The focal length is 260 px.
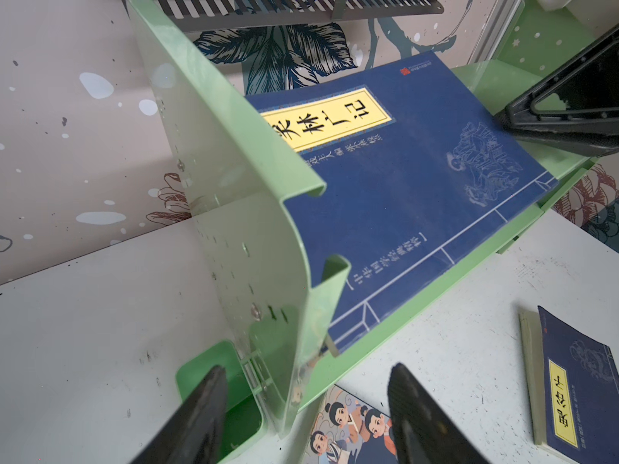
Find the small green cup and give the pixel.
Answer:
(194,373)

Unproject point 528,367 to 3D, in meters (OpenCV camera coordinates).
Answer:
(0.321, 0.186, 0.391)

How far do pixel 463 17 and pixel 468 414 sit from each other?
74.8cm

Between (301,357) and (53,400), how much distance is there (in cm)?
41.4

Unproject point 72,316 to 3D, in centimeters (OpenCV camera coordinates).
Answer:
(-35.0, 11.7, 38.4)

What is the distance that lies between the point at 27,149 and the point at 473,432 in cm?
66.9

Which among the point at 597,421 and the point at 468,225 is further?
the point at 597,421

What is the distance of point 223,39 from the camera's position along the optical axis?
14.98 inches

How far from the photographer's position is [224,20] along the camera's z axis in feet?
0.78

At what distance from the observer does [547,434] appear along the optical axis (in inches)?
12.95

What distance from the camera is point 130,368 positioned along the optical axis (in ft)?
1.15

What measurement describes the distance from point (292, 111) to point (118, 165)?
0.39 meters

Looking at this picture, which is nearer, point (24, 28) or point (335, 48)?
point (24, 28)

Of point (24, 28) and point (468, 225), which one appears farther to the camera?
point (24, 28)

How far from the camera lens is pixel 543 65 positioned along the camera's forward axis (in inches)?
14.80

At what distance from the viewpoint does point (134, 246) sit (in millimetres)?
466

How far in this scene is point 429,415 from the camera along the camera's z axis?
7.0 cm

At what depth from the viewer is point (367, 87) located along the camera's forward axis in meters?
0.17
